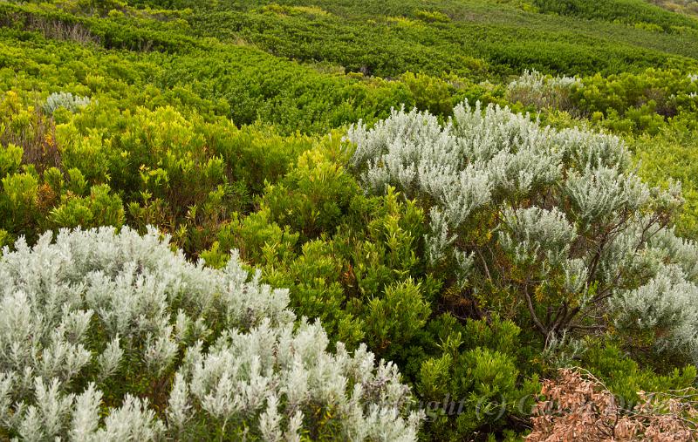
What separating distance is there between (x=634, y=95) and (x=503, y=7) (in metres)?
32.1

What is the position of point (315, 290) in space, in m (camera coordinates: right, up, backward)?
(-0.22, -0.46, -3.08)

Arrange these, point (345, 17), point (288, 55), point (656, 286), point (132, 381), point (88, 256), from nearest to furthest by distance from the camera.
point (132, 381)
point (88, 256)
point (656, 286)
point (288, 55)
point (345, 17)

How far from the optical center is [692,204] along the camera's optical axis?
6.41m

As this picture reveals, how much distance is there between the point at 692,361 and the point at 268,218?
365cm

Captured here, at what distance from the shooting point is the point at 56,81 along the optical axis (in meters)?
7.70

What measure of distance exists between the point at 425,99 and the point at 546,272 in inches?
231

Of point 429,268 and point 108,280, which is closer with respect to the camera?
point 108,280

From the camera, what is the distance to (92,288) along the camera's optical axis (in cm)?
229

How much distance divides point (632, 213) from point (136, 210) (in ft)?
13.7

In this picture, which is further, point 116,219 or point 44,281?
point 116,219

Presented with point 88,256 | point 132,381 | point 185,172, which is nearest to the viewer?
point 132,381

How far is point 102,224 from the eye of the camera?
3.62 metres

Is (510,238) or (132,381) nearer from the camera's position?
(132,381)

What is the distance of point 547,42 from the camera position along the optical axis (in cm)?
2197

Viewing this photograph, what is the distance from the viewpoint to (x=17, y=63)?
8.67m

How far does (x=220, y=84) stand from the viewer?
9.91m

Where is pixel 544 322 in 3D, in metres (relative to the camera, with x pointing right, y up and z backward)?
(1.69, -0.88, -4.01)

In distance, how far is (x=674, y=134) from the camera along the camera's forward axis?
9.56 meters

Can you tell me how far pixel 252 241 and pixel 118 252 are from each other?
1.16 metres

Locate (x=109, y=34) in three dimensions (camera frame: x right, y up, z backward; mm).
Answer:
(-6889, 5370, -13320)

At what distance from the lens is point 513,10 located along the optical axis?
3734cm

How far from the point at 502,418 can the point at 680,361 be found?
5.93 ft
